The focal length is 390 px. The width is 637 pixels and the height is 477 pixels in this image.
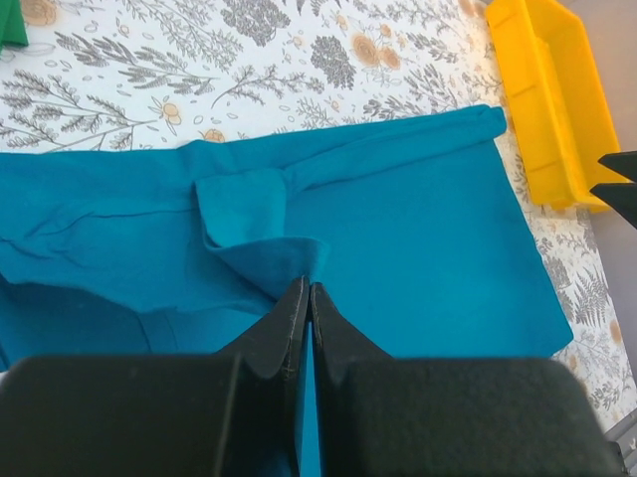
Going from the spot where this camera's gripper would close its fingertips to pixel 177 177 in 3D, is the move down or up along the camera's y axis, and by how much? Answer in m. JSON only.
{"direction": "up", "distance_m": 0.064}

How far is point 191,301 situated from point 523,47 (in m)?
0.62

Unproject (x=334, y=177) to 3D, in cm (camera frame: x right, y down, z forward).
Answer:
(2.2, -5.9, 35.8)

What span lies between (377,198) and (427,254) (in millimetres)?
86

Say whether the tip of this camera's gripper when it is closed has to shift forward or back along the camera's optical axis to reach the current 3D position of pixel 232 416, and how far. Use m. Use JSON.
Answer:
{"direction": "back", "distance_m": 0.116}

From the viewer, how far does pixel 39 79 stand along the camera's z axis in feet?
0.81

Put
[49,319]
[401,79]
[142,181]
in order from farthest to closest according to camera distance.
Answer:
[401,79] > [142,181] > [49,319]

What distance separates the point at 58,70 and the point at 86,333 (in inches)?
6.85

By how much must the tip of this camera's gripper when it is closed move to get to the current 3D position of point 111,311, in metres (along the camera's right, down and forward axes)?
(-0.121, 0.025, 0.089)

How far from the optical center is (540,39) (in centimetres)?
74.4

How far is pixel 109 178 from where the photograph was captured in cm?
25.1

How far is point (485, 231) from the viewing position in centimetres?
49.3

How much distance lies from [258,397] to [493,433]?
2.5 cm

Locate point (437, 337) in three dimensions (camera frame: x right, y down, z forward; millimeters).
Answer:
(130, 98, 399)

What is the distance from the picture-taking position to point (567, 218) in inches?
25.46

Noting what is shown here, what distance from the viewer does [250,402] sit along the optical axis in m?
0.04

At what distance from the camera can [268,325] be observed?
9.8cm

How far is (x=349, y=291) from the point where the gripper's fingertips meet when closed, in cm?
20.5

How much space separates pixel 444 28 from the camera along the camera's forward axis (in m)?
0.56

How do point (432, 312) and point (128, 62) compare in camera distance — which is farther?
point (432, 312)

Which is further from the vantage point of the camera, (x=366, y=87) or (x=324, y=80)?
(x=366, y=87)

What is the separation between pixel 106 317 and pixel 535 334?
1.649 ft

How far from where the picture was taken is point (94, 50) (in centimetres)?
27.2

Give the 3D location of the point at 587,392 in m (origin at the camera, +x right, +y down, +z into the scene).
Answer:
(0.400, 0.217, 0.557)

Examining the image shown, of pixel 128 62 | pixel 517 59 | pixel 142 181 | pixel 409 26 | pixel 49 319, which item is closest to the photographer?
pixel 49 319

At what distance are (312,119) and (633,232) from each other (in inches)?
25.11

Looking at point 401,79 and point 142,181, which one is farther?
point 401,79
